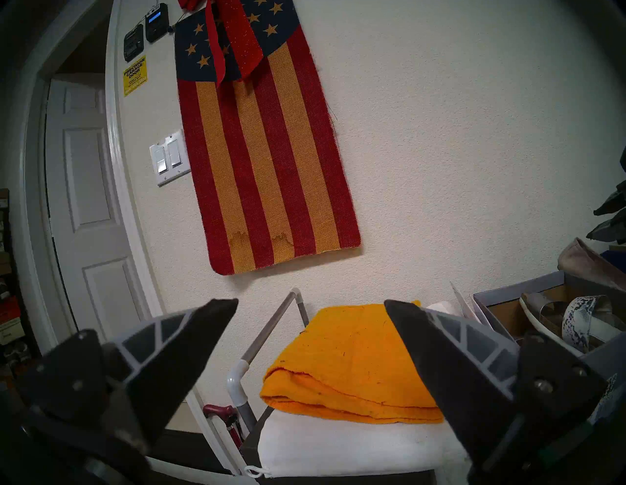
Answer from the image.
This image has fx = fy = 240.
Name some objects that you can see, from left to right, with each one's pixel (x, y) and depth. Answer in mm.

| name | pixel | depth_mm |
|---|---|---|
| black electronic device | [133, 44] | 551 |
| yellow sticker | [136, 75] | 572 |
| white light switch | [170, 160] | 559 |
| gray metal tube frame | [245, 410] | 229 |
| red ribbon | [248, 53] | 471 |
| striped flag wall hanging | [271, 186] | 515 |
| white folded fabric | [289, 445] | 180 |
| orange folded cloth | [352, 363] | 231 |

